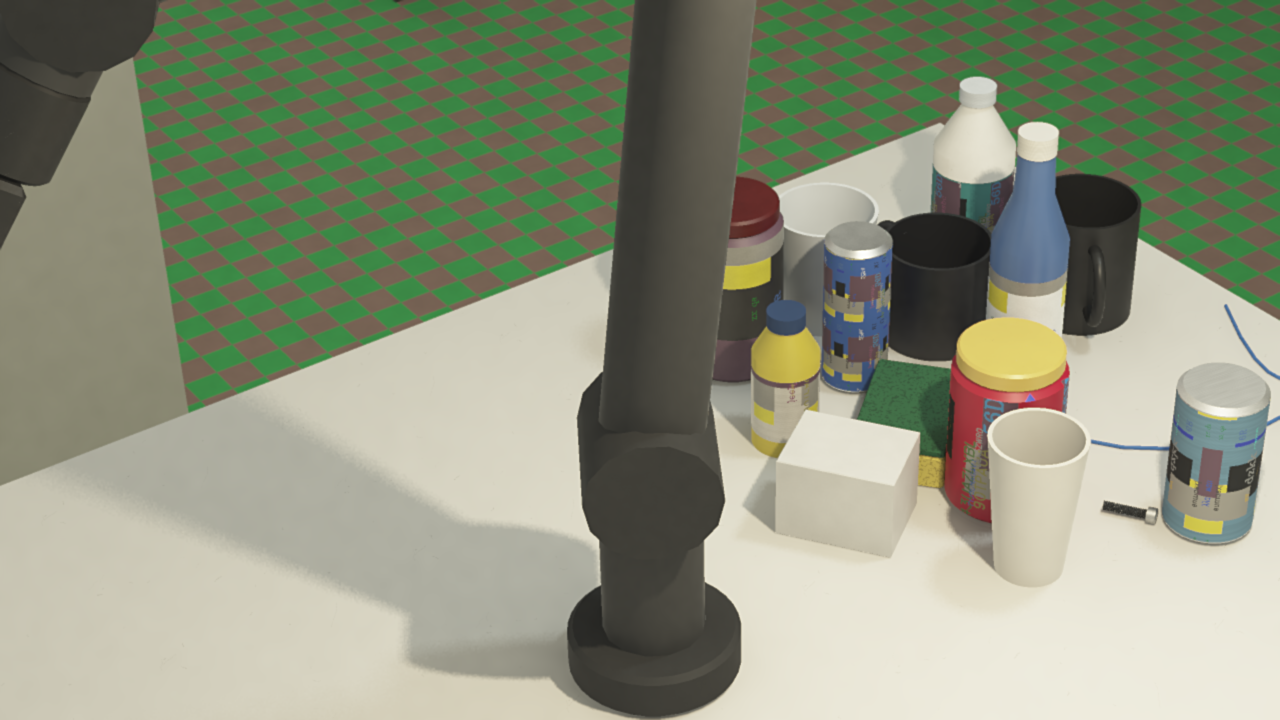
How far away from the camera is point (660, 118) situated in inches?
56.64

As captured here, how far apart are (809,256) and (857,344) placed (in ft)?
0.30

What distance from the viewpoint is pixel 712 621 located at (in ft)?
5.55

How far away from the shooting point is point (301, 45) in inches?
157.52

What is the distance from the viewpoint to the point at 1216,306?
206.6 centimetres

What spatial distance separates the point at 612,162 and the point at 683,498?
2.12 metres

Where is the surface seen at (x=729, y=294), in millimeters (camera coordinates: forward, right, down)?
(1937, 70, -52)

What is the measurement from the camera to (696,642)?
5.494 feet

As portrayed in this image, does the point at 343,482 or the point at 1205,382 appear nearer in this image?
the point at 1205,382

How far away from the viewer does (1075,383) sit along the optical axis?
1978 mm

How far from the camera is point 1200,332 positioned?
6.674 feet

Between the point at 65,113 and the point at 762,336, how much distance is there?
1.981 feet

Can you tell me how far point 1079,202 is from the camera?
2.06 m

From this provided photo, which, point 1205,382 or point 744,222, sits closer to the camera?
point 1205,382

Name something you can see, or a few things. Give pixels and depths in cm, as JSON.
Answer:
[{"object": "mug", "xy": [936, 293], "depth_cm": 197.2}]

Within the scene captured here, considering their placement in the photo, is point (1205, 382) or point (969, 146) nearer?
point (1205, 382)

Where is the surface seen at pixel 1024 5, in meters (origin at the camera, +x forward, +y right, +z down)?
(4.056, 0.633, -0.584)

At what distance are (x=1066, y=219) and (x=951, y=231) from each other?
10.8cm
